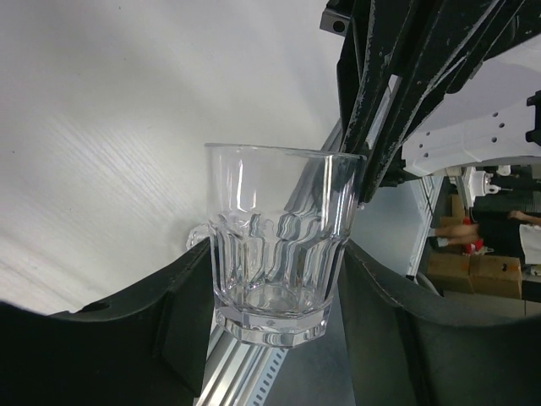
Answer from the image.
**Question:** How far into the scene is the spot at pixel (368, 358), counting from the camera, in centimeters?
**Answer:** It's 9.3 centimeters away.

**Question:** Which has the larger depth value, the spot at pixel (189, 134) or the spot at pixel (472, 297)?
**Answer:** The more distant is the spot at pixel (472, 297).

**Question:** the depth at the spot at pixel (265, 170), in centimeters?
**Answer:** About 10.3 centimeters.

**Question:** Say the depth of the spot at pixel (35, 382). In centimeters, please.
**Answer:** About 4.5 centimeters.

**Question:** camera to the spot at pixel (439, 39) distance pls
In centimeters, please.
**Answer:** The depth is 10.6 centimeters.

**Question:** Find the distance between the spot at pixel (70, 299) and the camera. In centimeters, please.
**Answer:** Its depth is about 30.0 centimeters.

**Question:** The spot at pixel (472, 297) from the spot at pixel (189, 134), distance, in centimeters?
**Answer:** About 417.9 centimeters apart.

